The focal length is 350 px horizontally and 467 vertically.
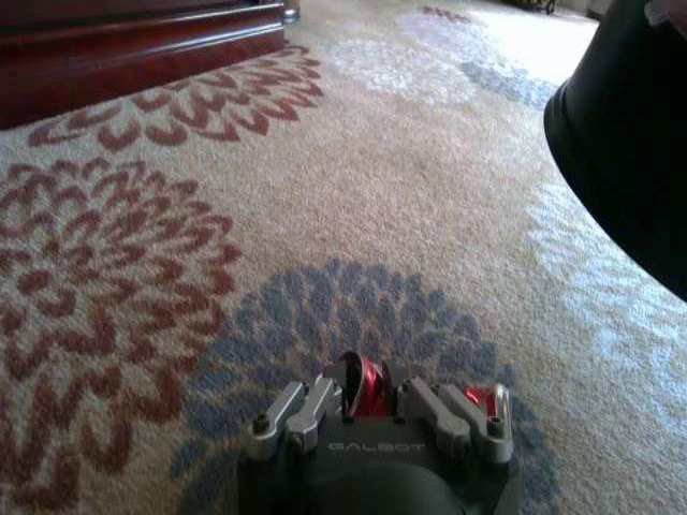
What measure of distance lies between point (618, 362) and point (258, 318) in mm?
301

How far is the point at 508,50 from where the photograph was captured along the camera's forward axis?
107.5cm

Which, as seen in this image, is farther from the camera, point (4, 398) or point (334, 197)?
point (334, 197)

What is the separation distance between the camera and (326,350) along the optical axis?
0.256 meters

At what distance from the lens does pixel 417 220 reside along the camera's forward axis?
0.384m

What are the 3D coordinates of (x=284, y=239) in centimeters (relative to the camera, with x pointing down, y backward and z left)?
(-1.5, -32.9, 5.9)

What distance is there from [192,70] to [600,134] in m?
0.552

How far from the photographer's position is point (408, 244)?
355 mm

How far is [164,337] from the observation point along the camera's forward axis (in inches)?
9.56

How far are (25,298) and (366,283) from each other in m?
0.253

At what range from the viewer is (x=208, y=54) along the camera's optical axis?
1.878ft

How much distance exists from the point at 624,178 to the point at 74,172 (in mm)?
468

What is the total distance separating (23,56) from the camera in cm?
38.4

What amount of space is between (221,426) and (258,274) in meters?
0.109

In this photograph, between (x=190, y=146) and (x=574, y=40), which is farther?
(x=574, y=40)

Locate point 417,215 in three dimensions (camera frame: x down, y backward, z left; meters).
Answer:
(-0.039, -0.391, -0.078)

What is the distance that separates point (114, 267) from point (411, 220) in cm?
28.0

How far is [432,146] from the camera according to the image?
0.518 metres

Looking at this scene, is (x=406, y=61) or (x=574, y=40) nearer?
(x=406, y=61)

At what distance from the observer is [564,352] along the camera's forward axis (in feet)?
0.956

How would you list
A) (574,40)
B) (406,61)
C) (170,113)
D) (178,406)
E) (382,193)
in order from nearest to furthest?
(178,406) < (382,193) < (170,113) < (406,61) < (574,40)

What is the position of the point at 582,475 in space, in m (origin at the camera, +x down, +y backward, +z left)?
(0.105, -0.223, -0.152)

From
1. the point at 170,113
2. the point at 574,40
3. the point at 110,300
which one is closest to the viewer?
the point at 110,300
